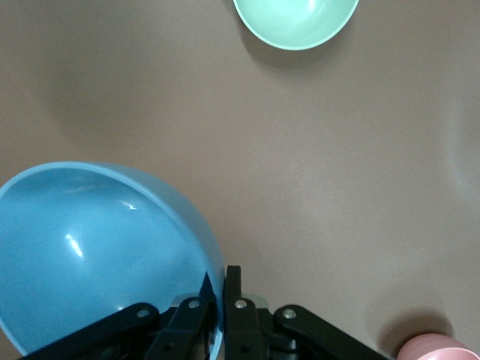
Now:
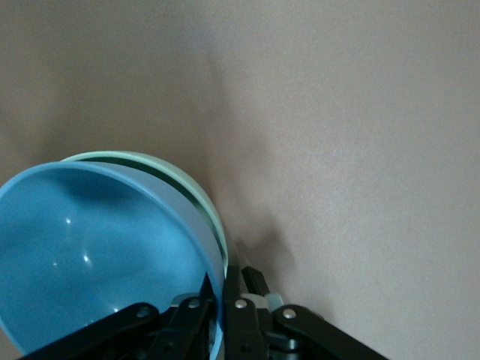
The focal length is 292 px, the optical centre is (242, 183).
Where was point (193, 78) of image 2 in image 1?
hidden
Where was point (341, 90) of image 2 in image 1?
[239, 238]
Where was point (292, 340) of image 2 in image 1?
on the gripper
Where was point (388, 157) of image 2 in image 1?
[268, 259]
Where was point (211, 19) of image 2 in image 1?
hidden
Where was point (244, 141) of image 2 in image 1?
hidden
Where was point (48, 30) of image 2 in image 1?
hidden
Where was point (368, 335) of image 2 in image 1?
hidden
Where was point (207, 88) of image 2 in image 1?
hidden
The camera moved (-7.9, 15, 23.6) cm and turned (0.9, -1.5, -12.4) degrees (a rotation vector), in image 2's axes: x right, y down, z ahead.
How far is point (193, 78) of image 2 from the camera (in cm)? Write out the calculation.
Match in image 1: hidden, so can't triangulate
Depth ≈ 19.8 cm
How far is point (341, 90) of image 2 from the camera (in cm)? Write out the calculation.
Match in image 1: (239, 238)
Lens distortion: small
Corrected for the turn = (239, 238) rotated by (-0.9, 1.5, 12.4) degrees = (234, 242)
Shift in y = 242 − 90 = 152 px
Pixels from centre = 242 − 183 = 59 px
Depth = (focal length × move down − pixels from centre × move ahead) / shift = (292 × 15 − 59 × 23.6) / 152 = (4380 − 1392.4) / 152 = 2987.6 / 152 = 19.7 cm
